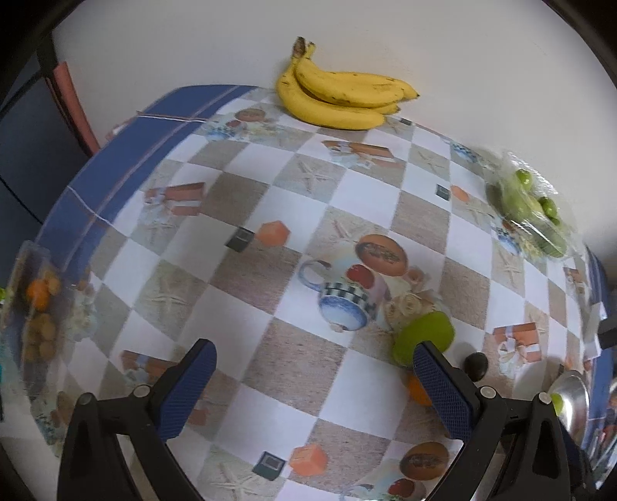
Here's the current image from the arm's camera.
please estimate depth for the surface at 473,226
(a) 237 millimeters
(b) 110 millimeters
(c) 1096 millimeters
(d) 509 millimeters
a
What's the length of the vector from the surface at 390,138 to the surface at 376,119?
(a) 58 millimeters
(b) 22 millimeters
(c) 14 millimeters
(d) 36 millimeters
d
The surface at 390,138 is less than 640 millimeters from camera, true?
(a) Yes
(b) No
a
From where this photo was taken, how far away is the surface at 230,417?
(a) 154 millimeters
(b) 314 millimeters
a
I want to know how far the surface at 386,99 is from the camera.
(a) 254 millimeters
(b) 740 millimeters
(c) 434 millimeters
(d) 149 millimeters
a
Is the surface at 461,125 more in the foreground than the surface at 208,261?
(a) No
(b) Yes
a
